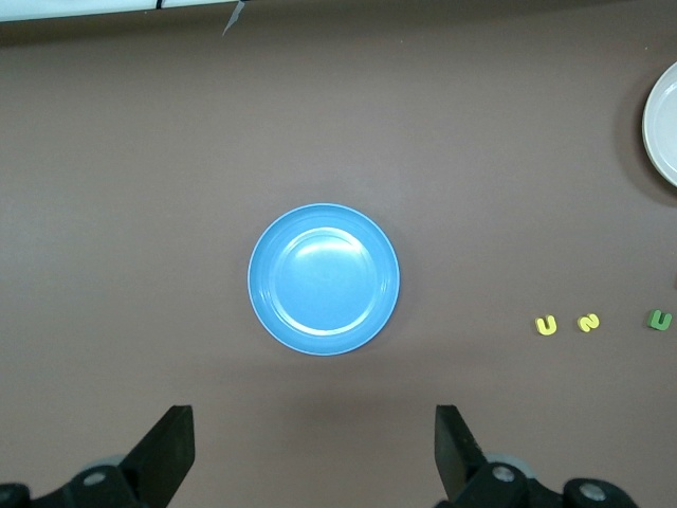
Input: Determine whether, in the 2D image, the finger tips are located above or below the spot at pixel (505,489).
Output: Above.
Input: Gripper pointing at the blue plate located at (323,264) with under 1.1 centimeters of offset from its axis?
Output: No.
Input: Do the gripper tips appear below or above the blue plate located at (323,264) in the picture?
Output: Below.
